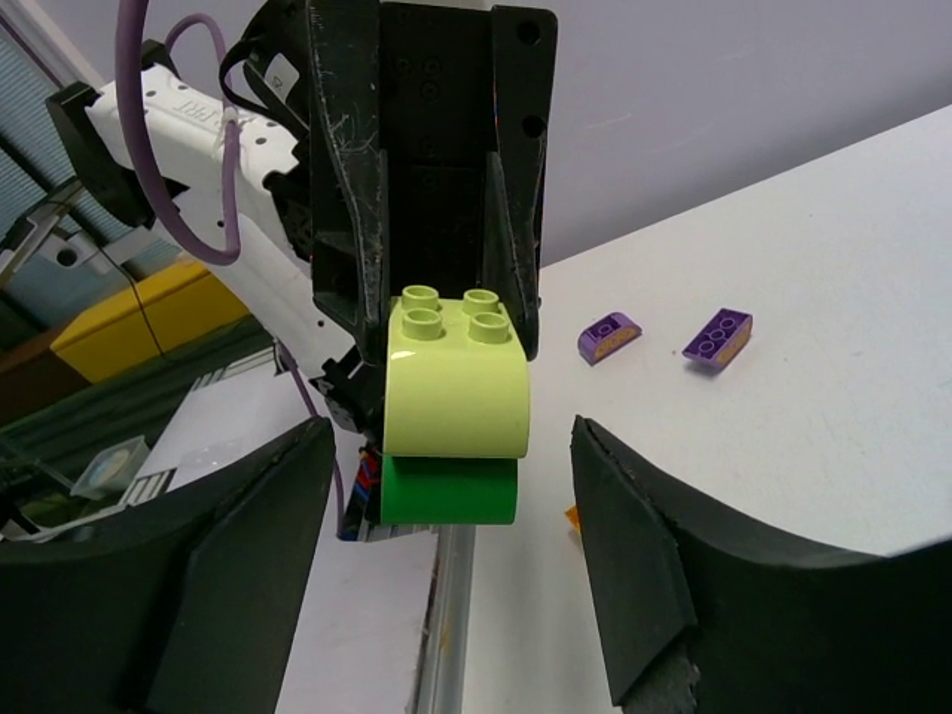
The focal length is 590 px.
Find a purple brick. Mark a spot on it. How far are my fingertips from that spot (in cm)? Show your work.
Where the fingertips would meet: at (451, 430), depth: about 14.9 cm
Purple brick: at (610, 339), depth: about 60.3 cm
Ahead = object depth - fingertip depth = 60.3 - 14.9 = 45.4 cm
Right of the fingertips: about 14.5 cm
Down from the fingertips: about -4.3 cm
Straight-line distance = sqrt(ahead^2 + right^2 + down^2) = sqrt(45.4^2 + 14.5^2 + (-4.3)^2) = 47.9 cm
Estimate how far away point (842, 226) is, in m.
0.58
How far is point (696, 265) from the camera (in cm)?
65.0
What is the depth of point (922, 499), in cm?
36.9
